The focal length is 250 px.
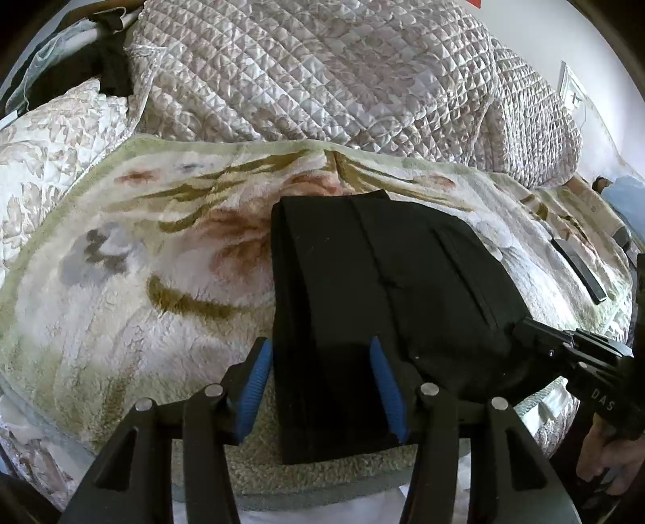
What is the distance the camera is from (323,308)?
0.438 feet

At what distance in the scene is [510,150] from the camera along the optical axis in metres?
0.477

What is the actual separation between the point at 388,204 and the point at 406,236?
4.0 centimetres

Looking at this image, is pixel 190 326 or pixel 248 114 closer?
pixel 190 326

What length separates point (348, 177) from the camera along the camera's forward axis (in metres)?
0.326

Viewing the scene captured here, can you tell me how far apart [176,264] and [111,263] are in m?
0.060

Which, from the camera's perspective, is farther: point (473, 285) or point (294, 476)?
point (473, 285)

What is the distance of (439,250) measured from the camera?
17.4 cm

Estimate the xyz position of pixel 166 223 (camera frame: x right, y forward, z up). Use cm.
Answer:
(-14.7, 20.3, 5.1)

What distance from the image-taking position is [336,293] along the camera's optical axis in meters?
0.140

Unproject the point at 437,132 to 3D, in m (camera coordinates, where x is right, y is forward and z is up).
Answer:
(0.285, 0.469, 0.346)

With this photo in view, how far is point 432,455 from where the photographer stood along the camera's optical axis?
4.6 centimetres

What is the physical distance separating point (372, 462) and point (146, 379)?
4.90 inches

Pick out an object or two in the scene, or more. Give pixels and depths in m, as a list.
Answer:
- quilted bedspread (323, 69): 0.367 m
- floral fleece blanket (133, 290): 0.140 m

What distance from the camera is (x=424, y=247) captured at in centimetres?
17.3

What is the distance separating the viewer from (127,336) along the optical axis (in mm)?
115

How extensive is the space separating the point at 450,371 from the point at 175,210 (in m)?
0.277
